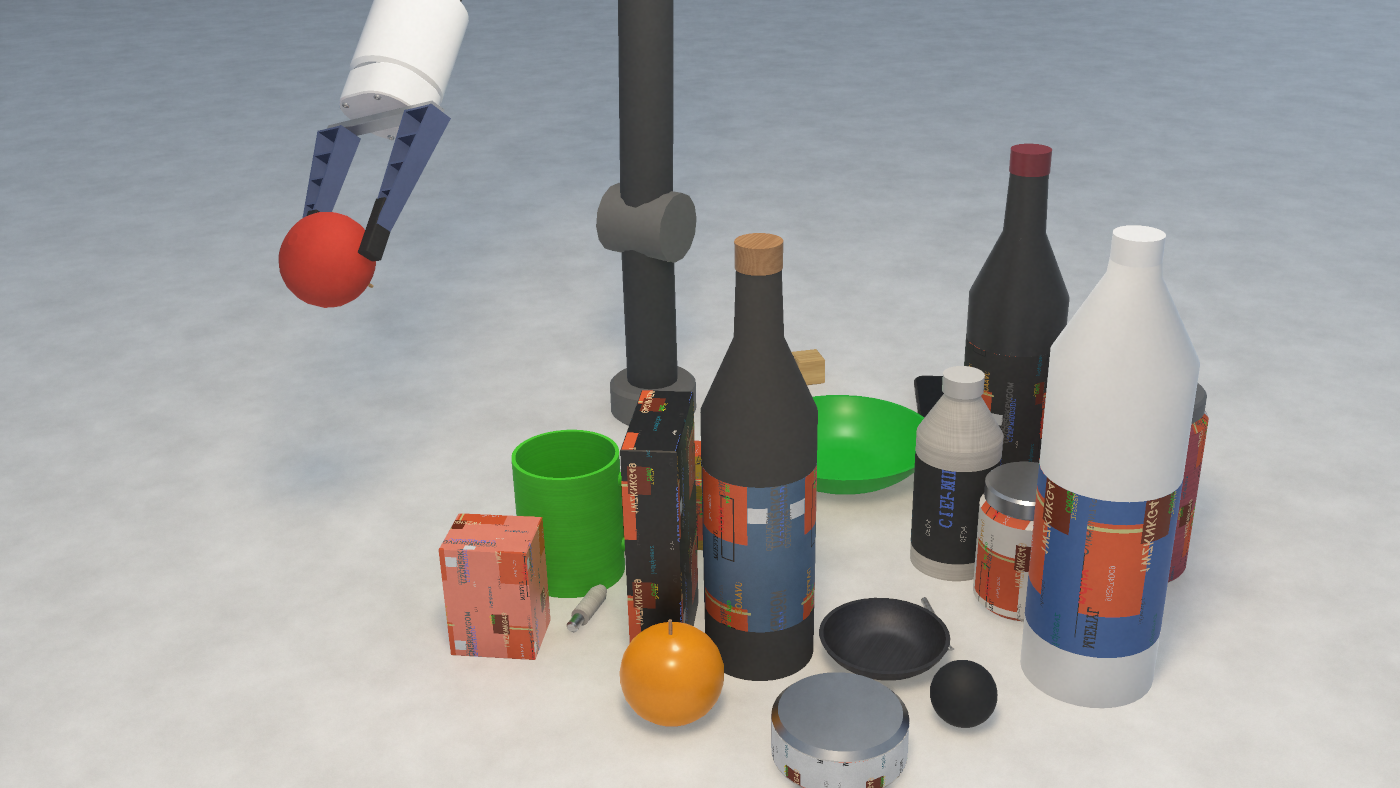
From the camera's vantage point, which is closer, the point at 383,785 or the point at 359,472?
the point at 383,785

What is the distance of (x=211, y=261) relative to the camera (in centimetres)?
172.7

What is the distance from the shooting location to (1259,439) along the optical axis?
123.6 cm

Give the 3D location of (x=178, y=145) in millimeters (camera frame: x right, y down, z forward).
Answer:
(-854, -407, 2247)

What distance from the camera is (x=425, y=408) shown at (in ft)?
4.36

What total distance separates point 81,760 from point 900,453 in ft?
2.24

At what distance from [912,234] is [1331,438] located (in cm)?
65.7

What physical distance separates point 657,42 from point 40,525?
65.2 centimetres

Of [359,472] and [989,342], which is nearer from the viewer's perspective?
[989,342]

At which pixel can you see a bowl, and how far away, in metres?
(884,638), 0.966 metres

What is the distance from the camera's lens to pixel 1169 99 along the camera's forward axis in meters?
2.40

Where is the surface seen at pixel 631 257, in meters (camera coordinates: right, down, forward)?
(-0.061, -0.122, 1.225)

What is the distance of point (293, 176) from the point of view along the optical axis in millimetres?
2068

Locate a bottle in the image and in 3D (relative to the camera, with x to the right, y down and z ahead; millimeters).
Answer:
(1109, 483), at (247, 54, 829)

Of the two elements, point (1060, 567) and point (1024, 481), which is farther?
point (1024, 481)

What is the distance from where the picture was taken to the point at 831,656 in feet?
3.03

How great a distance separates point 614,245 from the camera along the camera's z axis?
4.027 feet

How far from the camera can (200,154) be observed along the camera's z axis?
2193 mm

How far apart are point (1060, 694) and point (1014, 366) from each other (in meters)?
0.26
